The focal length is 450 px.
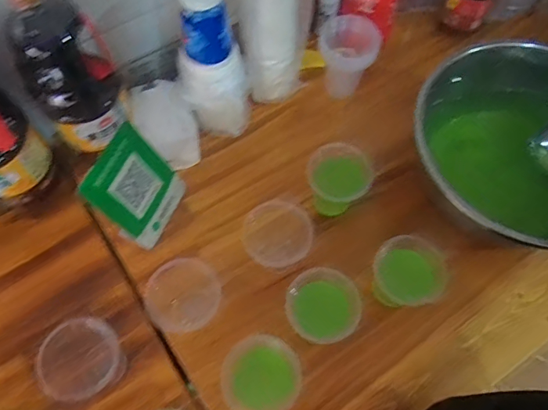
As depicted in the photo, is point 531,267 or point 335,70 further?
point 531,267

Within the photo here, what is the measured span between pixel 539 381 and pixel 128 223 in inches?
47.64

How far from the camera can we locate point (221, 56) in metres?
0.603

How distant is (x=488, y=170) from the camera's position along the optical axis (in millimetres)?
694

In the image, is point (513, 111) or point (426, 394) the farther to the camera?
point (426, 394)

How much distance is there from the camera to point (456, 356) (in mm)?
861

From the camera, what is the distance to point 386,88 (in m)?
0.803

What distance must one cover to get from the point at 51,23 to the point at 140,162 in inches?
7.36

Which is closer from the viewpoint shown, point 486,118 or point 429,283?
point 429,283

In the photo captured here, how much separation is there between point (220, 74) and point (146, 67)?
0.506ft

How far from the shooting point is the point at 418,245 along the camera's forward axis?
1.820 ft

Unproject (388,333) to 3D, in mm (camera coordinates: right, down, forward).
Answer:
(152, 171, 601)

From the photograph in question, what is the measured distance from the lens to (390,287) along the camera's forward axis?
1.780 ft

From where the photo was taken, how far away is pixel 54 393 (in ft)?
1.579

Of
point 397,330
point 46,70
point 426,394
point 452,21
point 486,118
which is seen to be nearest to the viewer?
point 46,70

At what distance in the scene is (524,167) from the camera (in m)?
0.677

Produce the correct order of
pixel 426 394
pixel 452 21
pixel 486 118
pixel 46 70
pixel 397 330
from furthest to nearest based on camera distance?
pixel 426 394 → pixel 452 21 → pixel 486 118 → pixel 397 330 → pixel 46 70

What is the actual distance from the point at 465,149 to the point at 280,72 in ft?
0.998

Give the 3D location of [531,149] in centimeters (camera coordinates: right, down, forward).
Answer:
(37.9, -8.3, 66.9)

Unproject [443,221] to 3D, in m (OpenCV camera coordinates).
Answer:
(0.245, 0.023, 0.657)

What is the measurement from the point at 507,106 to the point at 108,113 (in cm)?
58.9

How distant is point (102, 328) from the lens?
50.6cm

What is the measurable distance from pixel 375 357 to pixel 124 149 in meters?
0.425
